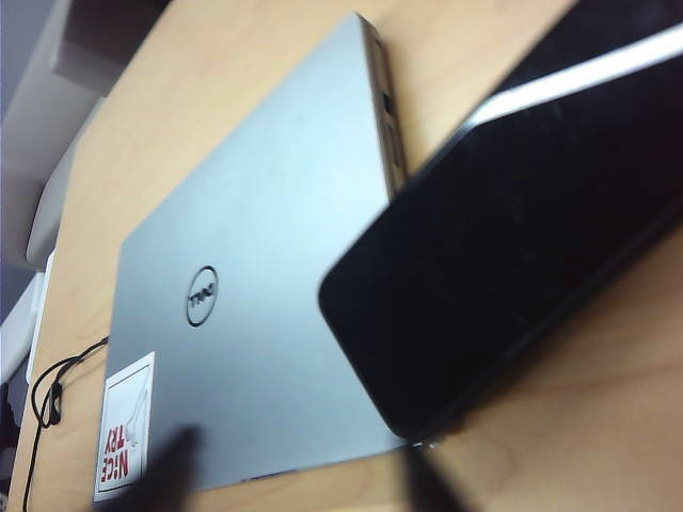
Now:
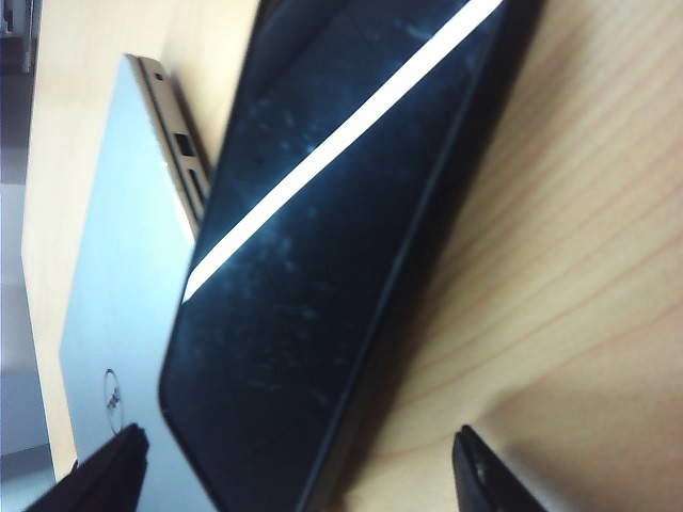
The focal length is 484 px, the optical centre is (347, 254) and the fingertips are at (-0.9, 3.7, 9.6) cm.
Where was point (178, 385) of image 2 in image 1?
[345, 283]
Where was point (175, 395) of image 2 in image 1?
[338, 291]
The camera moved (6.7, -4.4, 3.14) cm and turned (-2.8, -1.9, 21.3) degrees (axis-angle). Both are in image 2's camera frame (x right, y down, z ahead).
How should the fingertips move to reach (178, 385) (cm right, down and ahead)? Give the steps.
Same point in image 1: (345, 283)
Lens distortion: small
Without the rotation = (345, 283) rotated by (2.8, 1.9, -21.3) degrees = (367, 256)
Parallax in x = 367 - 178 = 189 px
Pixels from centre = 367 - 347 = 20 px
Depth = (focal length * move right - pixels from centre * move ahead) / parallax = (484 * 6.7 - 20 * 3.14) / 189 = (3242.8 - 62.8) / 189 = 3180 / 189 = 16.8 cm
Right of the camera = (x - centre x) * depth / focal length = (178 - 347) * 16.8 / 484 = -5.9 cm
Down from the camera = (y - centre y) * depth / focal length = (385 - 254) * 16.8 / 484 = 4.5 cm
Offset = (right, down, depth) - fingertips = (-5.9, 4.5, 16.8) - (-0.9, 3.7, 9.6) = (-5.0, 0.8, 7.2) cm
Is that point where the fingertips would close? no
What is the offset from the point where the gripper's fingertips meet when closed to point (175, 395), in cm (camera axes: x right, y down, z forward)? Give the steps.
Same point in image 1: (338, 291)
Lens distortion: small
Without the rotation = (338, 291) rotated by (2.8, 1.9, -21.3) degrees = (363, 266)
Parallax in x = 363 - 175 = 188 px
Pixels from centre = 363 - 347 = 16 px
Depth = (focal length * move right - pixels from centre * move ahead) / parallax = (484 * 6.7 - 16 * 3.14) / 188 = (3242.8 - 50.24) / 188 = 3192.56 / 188 = 17.0 cm
Right of the camera = (x - centre x) * depth / focal length = (175 - 347) * 17.0 / 484 = -6.0 cm
Down from the camera = (y - centre y) * depth / focal length = (395 - 254) * 17.0 / 484 = 5.0 cm
Offset = (right, down, depth) - fingertips = (-6.0, 5.0, 17.0) - (-0.9, 3.7, 9.6) = (-5.1, 1.3, 7.4) cm
Is that point where the fingertips would close? no
